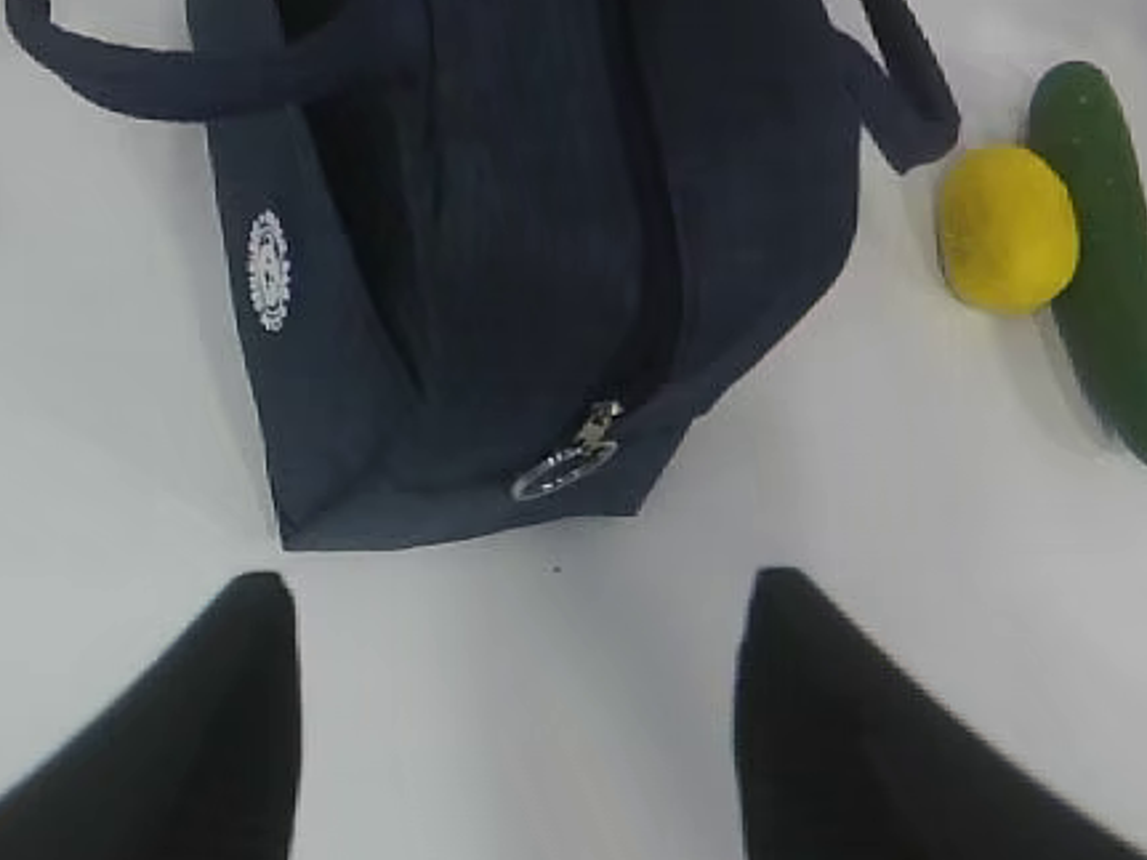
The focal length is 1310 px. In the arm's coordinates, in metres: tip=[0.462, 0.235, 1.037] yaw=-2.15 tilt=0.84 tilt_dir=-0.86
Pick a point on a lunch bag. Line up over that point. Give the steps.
Lunch bag: pixel (501, 123)
Spot straight below the gripper: (200, 836)
Gap right in the image ≈ 0.033 m
Gap up in the image ≈ 0.138 m
Image right, in the arm's axes = (cos(yaw), sin(yaw)) = (cos(-2.15), sin(-2.15)) = (-0.547, -0.837)
Image up, in the arm's axes = (-sin(yaw), cos(yaw)) = (0.837, -0.547)
Move = gap right · image right + gap up · image up = 0.033 · (-0.547, -0.837) + 0.138 · (0.837, -0.547) = (0.097, -0.103) m
Goal = tip + move = (0.462, 0.235) + (0.097, -0.103) = (0.559, 0.132) m
Length of the move = √(0.097² + (-0.103)²) = 0.141 m
Lined up before the move (within 0.02 m)? 0.141 ≥ 0.02, so no
